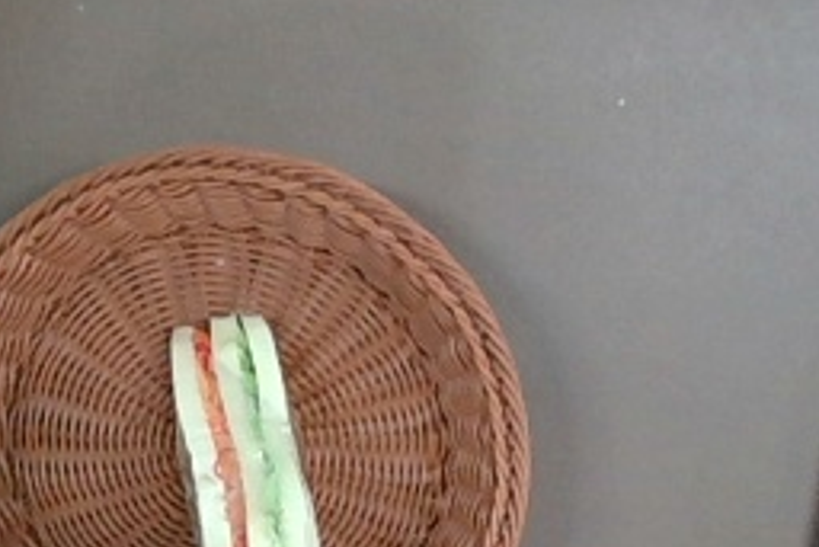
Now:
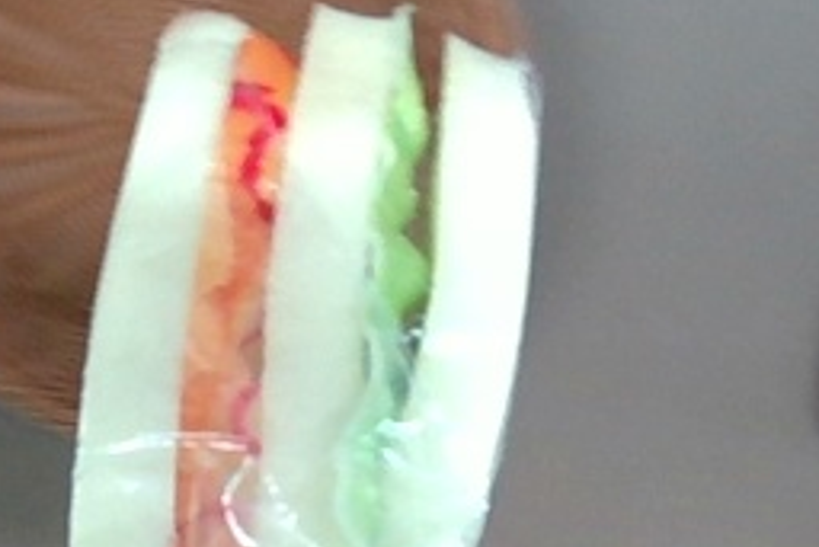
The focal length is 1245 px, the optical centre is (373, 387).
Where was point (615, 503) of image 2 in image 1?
out of view
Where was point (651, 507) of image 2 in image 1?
out of view
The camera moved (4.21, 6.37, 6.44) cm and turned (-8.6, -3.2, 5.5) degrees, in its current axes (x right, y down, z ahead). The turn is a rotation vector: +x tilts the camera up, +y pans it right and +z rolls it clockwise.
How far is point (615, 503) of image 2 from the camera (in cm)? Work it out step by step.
Match in image 1: out of view, so can't triangulate
Depth by eye ~ 62.1 cm
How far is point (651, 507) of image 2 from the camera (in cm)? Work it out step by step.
Match in image 1: out of view, so can't triangulate
Depth by eye ~ 62.1 cm
